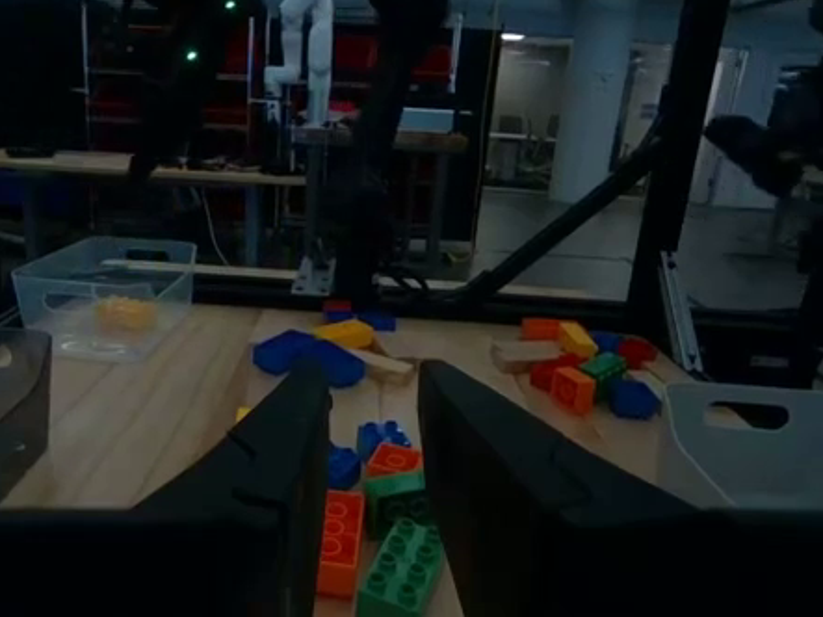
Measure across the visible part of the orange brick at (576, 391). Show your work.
True size ≈ 4.1 cm
Edge pixels: (553, 377), (591, 400)
Apparent size = sqrt((591 - 553)^2 + (400 - 377)^2) = 44 px
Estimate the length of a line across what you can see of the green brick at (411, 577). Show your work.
True size ≈ 3.3 cm
Edge pixels: (374, 562), (434, 587)
Apparent size = sqrt((434 - 374)^2 + (587 - 562)^2) = 65 px
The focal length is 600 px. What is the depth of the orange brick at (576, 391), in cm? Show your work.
Depth = focal length * true size / apparent size = 600 * 4.1 / 44 = 55.9 cm
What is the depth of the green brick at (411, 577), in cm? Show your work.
Depth = focal length * true size / apparent size = 600 * 3.3 / 65 = 30.5 cm
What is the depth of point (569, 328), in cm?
67.3
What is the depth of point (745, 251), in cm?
338.1
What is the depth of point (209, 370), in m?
0.591
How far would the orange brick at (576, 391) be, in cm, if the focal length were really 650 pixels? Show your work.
Depth = focal length * true size / apparent size = 650 * 4.1 / 44 = 60.6 cm
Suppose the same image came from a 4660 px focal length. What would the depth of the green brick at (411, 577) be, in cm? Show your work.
Depth = focal length * true size / apparent size = 4660 * 3.3 / 65 = 236.6 cm
